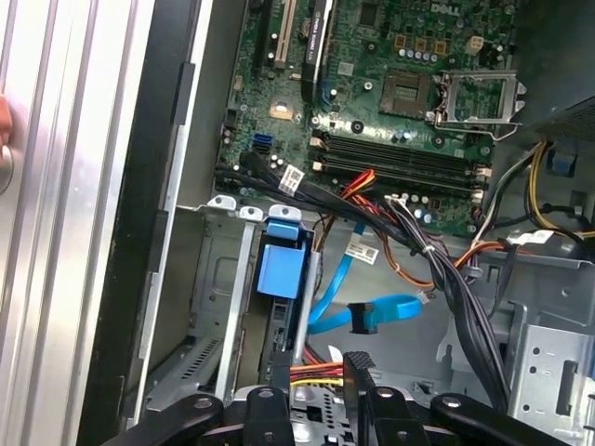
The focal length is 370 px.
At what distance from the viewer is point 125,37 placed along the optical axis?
0.359 m

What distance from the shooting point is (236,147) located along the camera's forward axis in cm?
33.7

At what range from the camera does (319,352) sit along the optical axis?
0.353 meters

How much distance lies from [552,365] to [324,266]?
0.196 m

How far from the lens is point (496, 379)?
22.3cm

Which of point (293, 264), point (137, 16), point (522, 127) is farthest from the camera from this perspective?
point (137, 16)

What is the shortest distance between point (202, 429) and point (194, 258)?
0.809 feet

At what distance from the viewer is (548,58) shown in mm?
284

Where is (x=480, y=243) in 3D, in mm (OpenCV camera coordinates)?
(159, 14, 315)

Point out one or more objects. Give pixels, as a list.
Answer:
- blue flat wire (373, 311)

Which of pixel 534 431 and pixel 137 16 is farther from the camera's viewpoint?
pixel 137 16

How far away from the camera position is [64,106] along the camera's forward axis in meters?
0.359

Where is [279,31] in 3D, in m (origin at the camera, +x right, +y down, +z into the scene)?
(-0.014, -0.177, 0.332)

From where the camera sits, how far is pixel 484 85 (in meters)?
0.335

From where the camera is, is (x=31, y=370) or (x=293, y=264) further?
(x=31, y=370)

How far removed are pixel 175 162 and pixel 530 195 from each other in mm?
288

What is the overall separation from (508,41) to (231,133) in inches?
10.55

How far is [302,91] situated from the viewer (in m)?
0.293
